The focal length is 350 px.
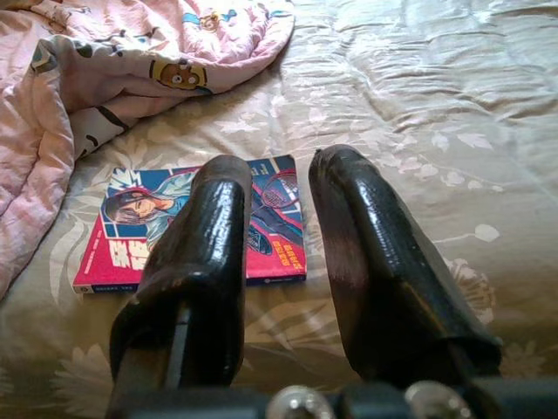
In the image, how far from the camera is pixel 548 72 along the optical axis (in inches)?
21.23

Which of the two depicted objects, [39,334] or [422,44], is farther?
[422,44]

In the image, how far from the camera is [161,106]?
0.488 meters

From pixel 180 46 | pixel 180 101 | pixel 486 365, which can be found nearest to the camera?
pixel 486 365

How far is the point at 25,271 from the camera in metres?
0.328

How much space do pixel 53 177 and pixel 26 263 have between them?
0.311 feet

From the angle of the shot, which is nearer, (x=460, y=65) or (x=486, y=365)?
(x=486, y=365)

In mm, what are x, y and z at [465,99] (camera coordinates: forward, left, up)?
(499, -267, 151)

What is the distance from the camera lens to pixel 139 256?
12.68 inches

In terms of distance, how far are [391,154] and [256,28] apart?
0.391 meters

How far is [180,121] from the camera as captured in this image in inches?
19.00

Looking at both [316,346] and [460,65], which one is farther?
[460,65]

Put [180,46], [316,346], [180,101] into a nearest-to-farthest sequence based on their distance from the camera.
[316,346], [180,101], [180,46]

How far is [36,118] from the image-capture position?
0.396m

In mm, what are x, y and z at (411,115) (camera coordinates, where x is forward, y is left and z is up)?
(476, -181, 121)

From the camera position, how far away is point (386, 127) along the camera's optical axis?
0.460 metres

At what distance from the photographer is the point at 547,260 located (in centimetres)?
31.8

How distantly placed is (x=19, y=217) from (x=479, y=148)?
50.7cm

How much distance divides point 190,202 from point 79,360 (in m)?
0.310

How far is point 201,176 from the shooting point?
82mm

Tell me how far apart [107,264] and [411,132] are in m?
0.380

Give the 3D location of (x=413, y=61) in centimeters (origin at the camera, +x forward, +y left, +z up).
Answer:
(58.2, -22.6, 23.8)

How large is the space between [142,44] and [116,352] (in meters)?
0.666
